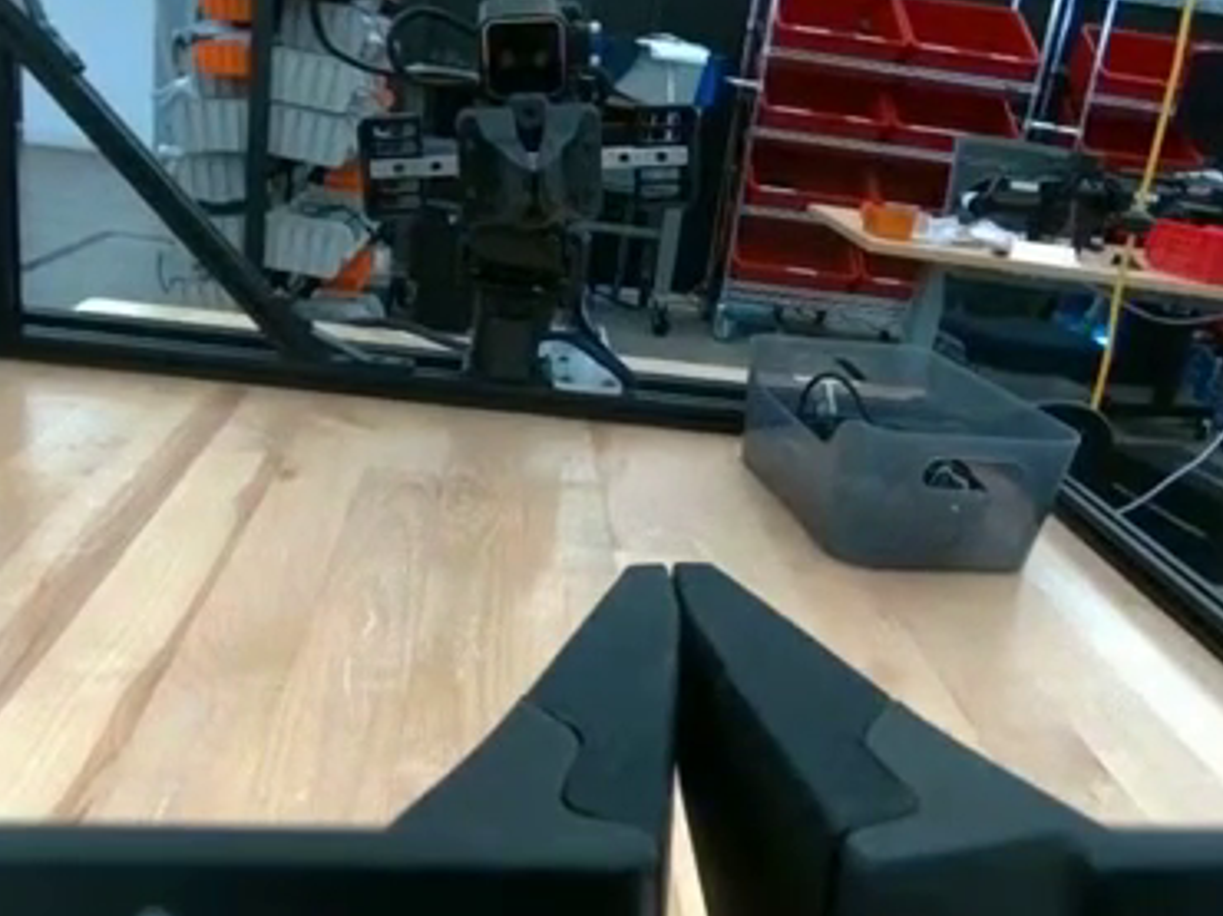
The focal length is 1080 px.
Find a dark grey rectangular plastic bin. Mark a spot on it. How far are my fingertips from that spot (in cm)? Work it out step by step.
Where the fingertips would meet: at (661, 604), depth ~ 10.9 cm
Dark grey rectangular plastic bin: at (920, 494), depth ~ 55.9 cm
Ahead = object depth - fingertip depth = 55.9 - 10.9 = 45.0 cm
Right of the fingertips ~ 17.9 cm
Down from the fingertips ~ 2.0 cm
Straight-line distance = sqrt(ahead**2 + right**2 + down**2) = sqrt(45.0**2 + 17.9**2 + 2.0**2) = 48.5 cm
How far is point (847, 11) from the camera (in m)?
3.981
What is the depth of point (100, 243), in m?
4.275
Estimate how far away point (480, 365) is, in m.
0.747
